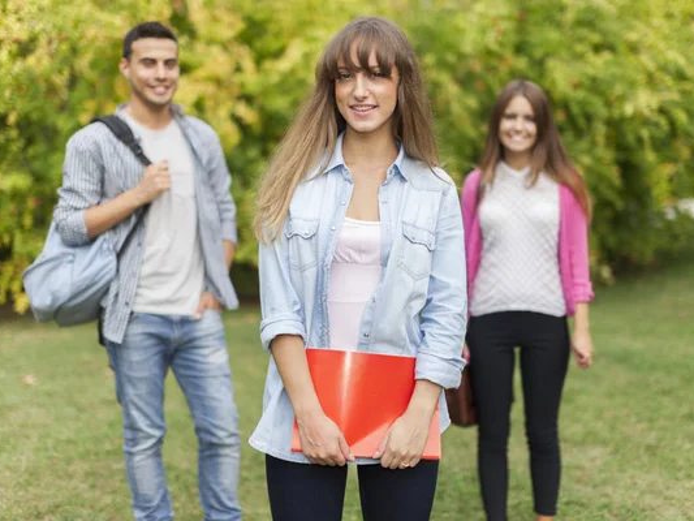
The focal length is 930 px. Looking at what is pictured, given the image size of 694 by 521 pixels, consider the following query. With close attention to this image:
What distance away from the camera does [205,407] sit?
3.92 m

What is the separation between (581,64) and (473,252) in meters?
6.75

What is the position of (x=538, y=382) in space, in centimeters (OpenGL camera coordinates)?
(84, -53, -407)

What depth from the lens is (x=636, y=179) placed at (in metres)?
11.6

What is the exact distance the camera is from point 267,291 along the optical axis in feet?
7.88

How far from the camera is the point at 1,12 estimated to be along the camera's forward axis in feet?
12.4

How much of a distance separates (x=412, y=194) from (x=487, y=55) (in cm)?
867

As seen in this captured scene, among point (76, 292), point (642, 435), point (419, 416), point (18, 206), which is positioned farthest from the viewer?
point (18, 206)

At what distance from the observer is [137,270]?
3773 millimetres

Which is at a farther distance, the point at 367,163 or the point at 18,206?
the point at 18,206

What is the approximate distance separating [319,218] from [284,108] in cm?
780

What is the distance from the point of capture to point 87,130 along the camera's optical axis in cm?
378

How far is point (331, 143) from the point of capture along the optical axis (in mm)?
2526

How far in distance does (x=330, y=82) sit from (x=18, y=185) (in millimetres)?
6807

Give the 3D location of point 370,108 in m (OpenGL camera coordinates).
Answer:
(0.06, 0.40, -2.46)

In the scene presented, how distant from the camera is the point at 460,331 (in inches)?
95.7

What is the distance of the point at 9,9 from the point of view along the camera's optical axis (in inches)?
149

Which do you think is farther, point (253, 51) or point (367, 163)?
point (253, 51)

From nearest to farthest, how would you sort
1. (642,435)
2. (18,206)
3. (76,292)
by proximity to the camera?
(76,292), (642,435), (18,206)

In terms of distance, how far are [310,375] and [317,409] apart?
3.6 inches

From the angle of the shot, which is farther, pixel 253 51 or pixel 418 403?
pixel 253 51

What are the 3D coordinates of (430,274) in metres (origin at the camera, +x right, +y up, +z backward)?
(0.22, -0.04, -2.47)

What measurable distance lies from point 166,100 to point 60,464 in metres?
2.39
